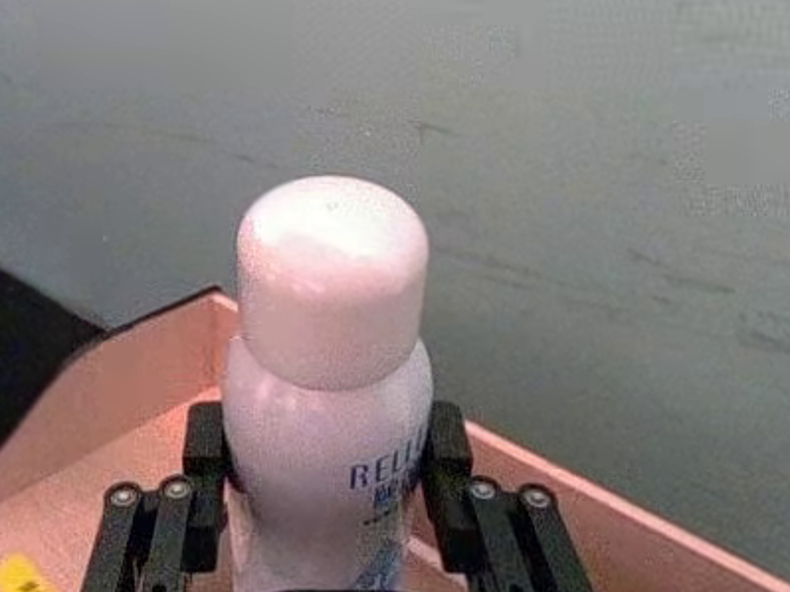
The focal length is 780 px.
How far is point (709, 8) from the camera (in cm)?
27.9
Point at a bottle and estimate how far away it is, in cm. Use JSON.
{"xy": [325, 381], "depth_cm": 12.8}
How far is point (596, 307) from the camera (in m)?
0.34
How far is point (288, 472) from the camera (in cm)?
13.5
